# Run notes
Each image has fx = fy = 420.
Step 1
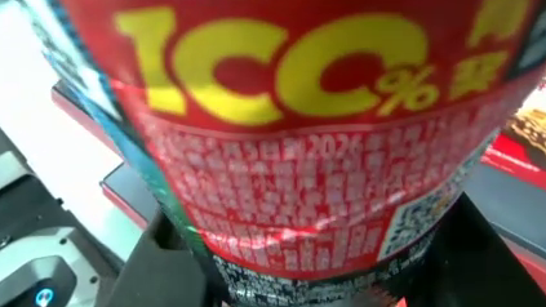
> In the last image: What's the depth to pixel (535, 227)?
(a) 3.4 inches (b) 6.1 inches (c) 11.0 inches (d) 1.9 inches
(c)
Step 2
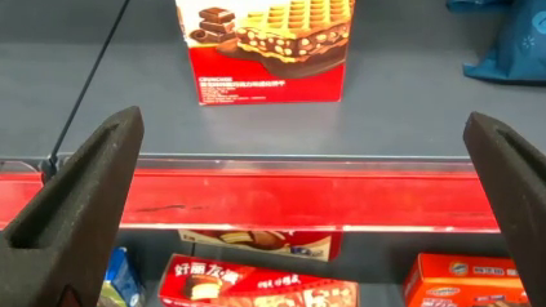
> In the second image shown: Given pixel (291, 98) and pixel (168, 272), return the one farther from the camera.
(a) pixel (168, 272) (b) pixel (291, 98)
(a)
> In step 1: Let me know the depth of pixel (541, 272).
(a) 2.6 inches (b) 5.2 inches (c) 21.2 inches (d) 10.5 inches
(d)
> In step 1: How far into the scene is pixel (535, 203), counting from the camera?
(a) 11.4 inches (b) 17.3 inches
(a)
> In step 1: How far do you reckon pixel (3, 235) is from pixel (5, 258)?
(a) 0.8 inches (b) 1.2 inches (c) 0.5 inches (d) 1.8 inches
(d)
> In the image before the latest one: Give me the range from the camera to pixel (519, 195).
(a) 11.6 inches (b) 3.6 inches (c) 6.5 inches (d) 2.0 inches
(a)
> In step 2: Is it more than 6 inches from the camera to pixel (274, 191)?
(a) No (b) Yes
(b)
